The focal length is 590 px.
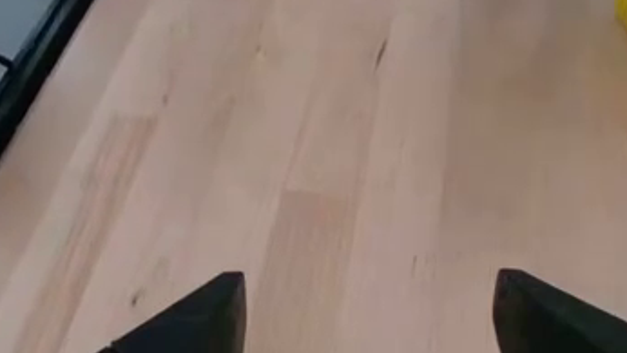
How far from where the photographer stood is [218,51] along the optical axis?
42.7 centimetres

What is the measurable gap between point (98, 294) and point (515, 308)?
0.905 ft

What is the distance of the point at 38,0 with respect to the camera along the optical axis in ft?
5.884

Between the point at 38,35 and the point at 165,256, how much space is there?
22.0 cm

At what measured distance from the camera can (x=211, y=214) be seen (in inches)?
13.70

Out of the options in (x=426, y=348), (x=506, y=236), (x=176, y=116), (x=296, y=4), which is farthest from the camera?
(x=296, y=4)

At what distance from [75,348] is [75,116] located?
0.539ft

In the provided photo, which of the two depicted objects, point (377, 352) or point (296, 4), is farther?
point (296, 4)

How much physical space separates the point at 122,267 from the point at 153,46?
0.180m

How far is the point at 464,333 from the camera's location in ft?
0.978

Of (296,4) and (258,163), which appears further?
(296,4)

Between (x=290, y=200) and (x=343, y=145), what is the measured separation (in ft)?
0.168

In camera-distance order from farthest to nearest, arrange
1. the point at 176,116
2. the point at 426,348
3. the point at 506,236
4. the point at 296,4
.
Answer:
the point at 296,4, the point at 176,116, the point at 506,236, the point at 426,348

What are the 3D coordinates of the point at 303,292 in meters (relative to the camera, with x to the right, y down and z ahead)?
(-0.005, 0.063, 0.316)

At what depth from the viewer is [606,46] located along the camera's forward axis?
0.411m

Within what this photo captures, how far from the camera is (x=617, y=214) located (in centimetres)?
33.3

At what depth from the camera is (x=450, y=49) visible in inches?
16.40

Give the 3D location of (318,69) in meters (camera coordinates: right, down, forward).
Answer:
(0.003, -0.074, 0.411)

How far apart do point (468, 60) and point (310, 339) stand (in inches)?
8.88

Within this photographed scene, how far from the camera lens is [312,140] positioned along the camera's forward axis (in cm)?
37.6

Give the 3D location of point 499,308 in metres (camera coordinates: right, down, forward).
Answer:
(0.033, 0.024, 0.104)

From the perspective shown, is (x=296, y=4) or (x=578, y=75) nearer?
(x=578, y=75)

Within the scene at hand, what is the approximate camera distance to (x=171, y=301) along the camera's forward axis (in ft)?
1.042
